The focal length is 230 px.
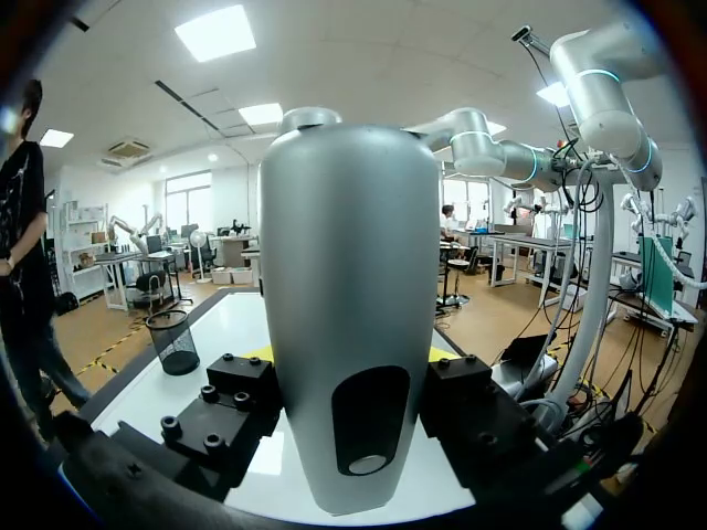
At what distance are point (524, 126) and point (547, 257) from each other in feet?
7.962

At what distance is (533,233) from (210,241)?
25.533ft

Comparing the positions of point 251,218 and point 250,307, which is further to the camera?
point 251,218

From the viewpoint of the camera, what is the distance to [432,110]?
283.0 centimetres

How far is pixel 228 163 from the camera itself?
15.219 ft

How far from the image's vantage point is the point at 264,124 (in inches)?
122.97

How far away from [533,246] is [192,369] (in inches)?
118.82

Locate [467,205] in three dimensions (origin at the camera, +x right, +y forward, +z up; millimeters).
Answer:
(2593, 4720, 1173)

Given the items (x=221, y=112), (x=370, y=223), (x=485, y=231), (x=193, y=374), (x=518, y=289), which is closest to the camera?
(x=370, y=223)

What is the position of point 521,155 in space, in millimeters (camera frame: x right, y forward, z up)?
(483, 488, 294)

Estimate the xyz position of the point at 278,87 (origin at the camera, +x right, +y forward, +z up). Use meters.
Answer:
(-0.866, 2.116, 2.006)

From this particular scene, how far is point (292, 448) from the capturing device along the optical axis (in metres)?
0.189

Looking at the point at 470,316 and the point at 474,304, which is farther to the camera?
the point at 474,304

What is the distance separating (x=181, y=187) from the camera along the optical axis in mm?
4712

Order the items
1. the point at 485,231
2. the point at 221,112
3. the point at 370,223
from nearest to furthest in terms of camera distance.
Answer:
the point at 370,223 < the point at 221,112 < the point at 485,231

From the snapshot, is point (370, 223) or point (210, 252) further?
point (210, 252)

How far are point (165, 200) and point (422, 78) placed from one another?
6.454m

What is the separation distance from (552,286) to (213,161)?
671.2 cm

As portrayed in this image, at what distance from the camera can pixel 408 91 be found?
7.608ft

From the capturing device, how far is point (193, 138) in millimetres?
2960

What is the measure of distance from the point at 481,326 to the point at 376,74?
2.845 m

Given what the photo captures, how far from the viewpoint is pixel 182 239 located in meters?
4.689

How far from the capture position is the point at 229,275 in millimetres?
3587
